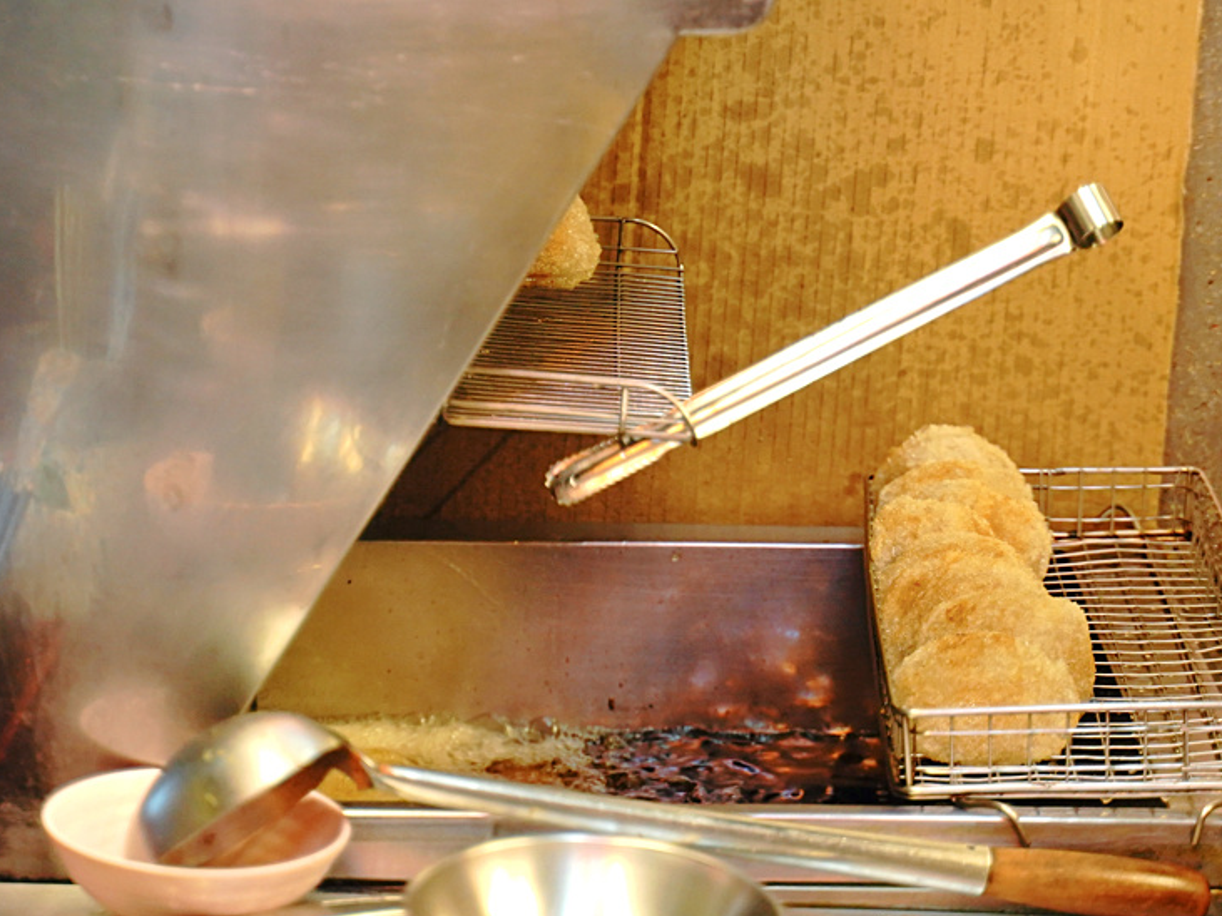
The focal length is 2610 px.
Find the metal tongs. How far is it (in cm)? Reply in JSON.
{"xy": [838, 343], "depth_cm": 108.2}
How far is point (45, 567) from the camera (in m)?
1.034
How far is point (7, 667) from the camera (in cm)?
104.7
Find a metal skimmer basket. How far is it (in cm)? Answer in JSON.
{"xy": [1142, 649], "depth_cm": 126.1}
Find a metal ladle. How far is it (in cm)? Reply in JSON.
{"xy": [300, 753], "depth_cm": 101.2}
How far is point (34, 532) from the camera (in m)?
1.031
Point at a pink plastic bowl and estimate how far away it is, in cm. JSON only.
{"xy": [181, 890], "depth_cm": 100.1}
